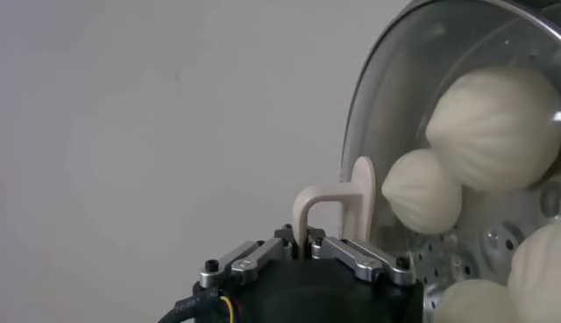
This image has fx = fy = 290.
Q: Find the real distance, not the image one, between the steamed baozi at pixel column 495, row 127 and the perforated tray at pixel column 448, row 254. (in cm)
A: 13.9
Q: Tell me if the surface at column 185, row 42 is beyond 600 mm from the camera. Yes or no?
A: no
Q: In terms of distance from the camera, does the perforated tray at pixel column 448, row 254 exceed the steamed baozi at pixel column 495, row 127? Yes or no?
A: yes
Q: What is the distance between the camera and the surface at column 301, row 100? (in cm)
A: 47.9
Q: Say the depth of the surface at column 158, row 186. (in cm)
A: 48.6
